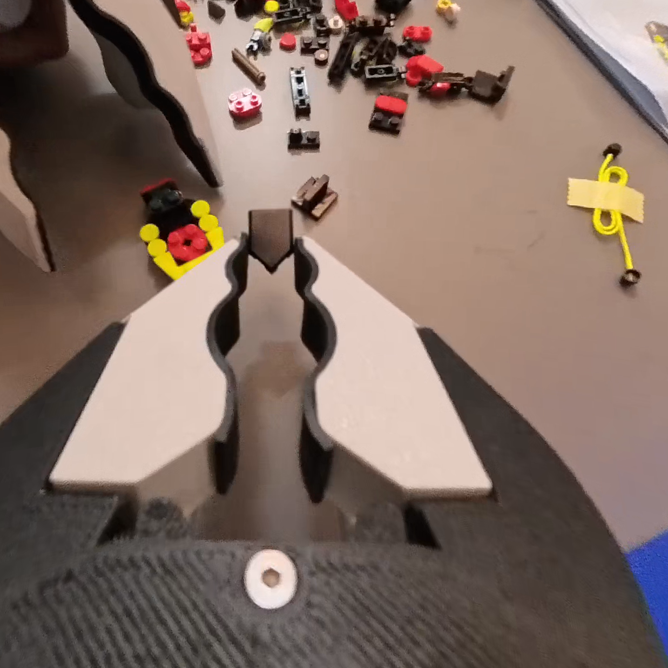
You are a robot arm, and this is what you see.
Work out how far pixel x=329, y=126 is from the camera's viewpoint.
About 21.0 centimeters.

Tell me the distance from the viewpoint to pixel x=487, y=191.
About 21.3 centimeters.

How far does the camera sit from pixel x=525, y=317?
About 20.0 centimeters.

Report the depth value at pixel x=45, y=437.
About 6.7 centimeters.

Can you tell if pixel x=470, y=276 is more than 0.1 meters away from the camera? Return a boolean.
True

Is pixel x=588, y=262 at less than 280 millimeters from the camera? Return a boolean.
True

